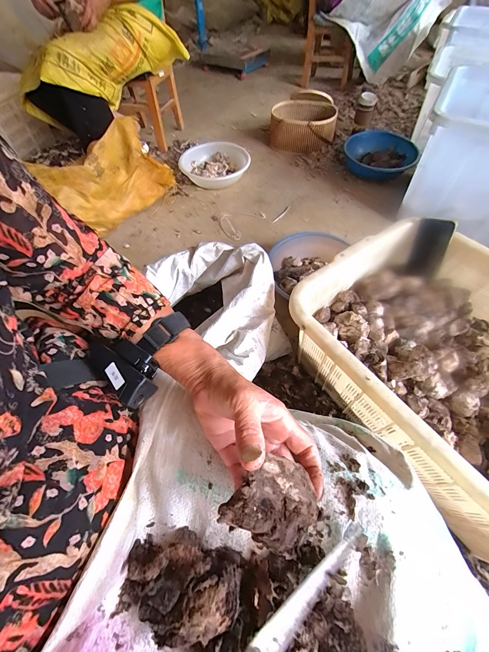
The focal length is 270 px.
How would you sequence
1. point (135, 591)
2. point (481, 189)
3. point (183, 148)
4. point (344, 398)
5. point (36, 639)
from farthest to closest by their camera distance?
point (183, 148) → point (481, 189) → point (344, 398) → point (135, 591) → point (36, 639)

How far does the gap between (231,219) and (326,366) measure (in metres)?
0.788

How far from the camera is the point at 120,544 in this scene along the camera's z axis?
23.9 centimetres

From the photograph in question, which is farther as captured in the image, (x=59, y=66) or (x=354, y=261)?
(x=59, y=66)

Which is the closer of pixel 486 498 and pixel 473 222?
pixel 486 498

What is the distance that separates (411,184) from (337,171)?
0.370 m

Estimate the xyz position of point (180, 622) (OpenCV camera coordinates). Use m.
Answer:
(-0.050, 0.231, 0.213)

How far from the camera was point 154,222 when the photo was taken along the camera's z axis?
1.122 meters

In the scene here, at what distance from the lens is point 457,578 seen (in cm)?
27.0

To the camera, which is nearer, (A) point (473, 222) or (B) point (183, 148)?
(A) point (473, 222)

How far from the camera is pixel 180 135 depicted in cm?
156.1

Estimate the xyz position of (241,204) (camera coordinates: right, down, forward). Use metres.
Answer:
(-0.012, -0.527, 1.189)

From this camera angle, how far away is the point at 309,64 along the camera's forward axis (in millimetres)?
1789

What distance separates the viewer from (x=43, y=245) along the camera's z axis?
0.221 m

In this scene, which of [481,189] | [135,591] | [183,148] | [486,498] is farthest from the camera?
[183,148]

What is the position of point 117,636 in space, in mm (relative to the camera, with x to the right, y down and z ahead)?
(-104, 255, 225)

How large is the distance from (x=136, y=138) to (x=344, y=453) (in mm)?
1201

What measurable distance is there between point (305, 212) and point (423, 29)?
161.9cm

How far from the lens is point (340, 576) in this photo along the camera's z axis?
0.217 m

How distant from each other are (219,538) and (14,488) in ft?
0.586

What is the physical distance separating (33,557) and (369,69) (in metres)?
2.603

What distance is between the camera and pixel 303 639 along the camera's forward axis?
211 mm

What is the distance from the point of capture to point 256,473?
0.653 feet
